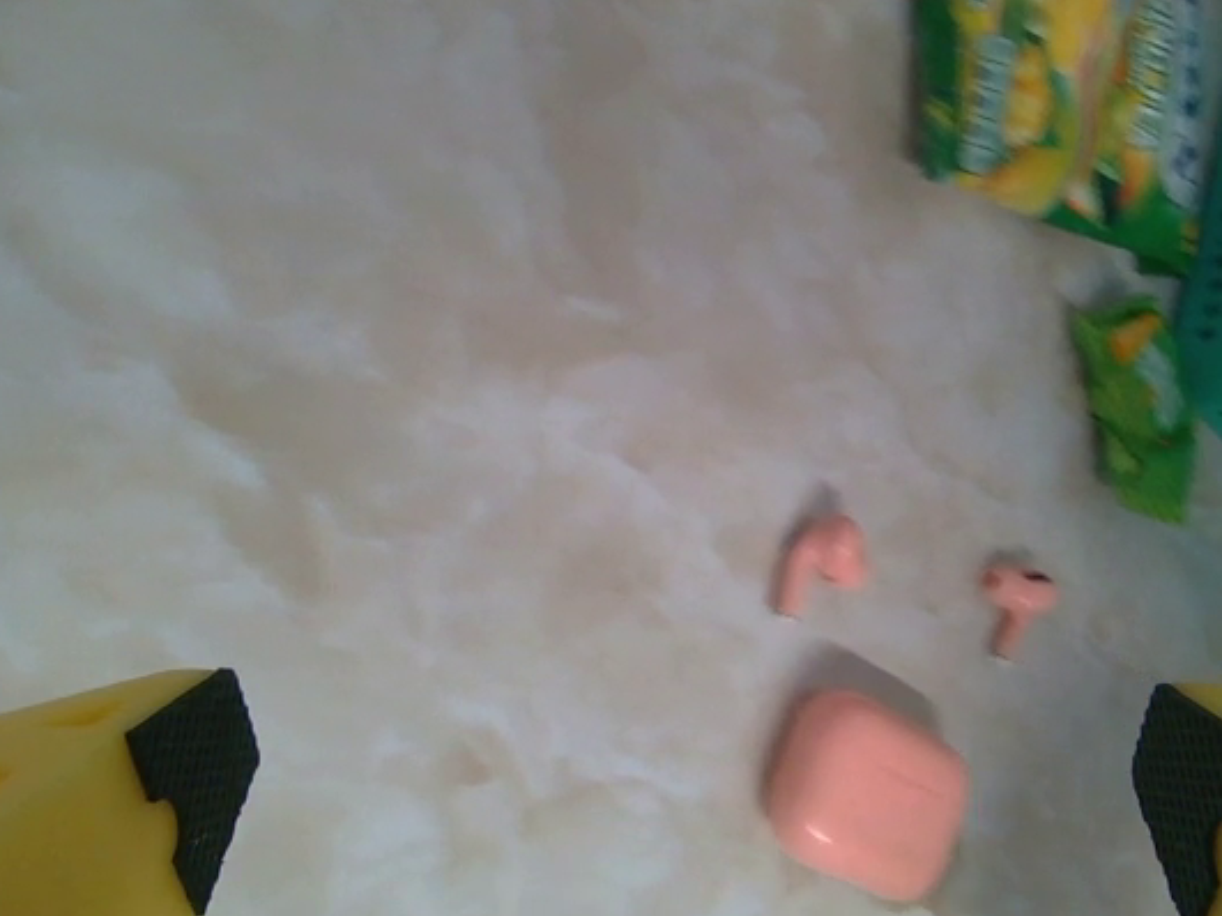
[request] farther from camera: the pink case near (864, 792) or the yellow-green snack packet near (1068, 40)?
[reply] The yellow-green snack packet is the more distant one.
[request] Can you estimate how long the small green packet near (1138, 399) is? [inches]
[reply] It's 3.0 inches long.
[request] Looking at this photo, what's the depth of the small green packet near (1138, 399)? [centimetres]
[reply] 30.9 centimetres, roughly.
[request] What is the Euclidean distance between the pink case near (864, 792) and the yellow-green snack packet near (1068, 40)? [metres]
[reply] Around 0.236 metres, point to point.
